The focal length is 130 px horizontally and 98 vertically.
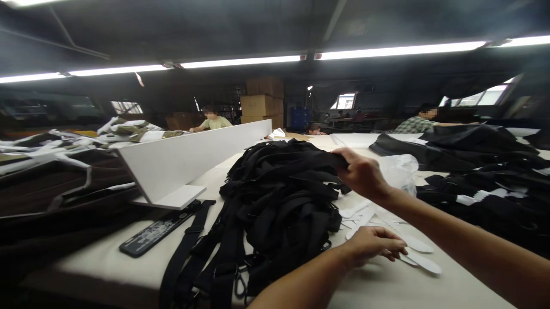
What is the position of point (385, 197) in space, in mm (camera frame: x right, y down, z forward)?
(174, 92, 212)

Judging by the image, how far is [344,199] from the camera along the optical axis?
507 mm

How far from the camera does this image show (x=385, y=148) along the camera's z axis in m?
0.985

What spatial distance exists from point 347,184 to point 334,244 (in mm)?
252

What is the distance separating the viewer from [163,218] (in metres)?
0.431

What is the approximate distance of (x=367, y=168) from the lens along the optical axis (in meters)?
0.218

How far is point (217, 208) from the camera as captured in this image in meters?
0.490

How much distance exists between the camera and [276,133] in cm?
153.3

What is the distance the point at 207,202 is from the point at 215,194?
0.055 meters

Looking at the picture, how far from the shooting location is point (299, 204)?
1.265 ft

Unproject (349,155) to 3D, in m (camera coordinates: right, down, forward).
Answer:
(0.129, 0.005, 0.234)

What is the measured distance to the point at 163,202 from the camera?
1.395 ft

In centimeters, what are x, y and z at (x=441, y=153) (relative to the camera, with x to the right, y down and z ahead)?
(86.8, 0.1, 70.1)

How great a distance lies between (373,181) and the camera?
0.218m
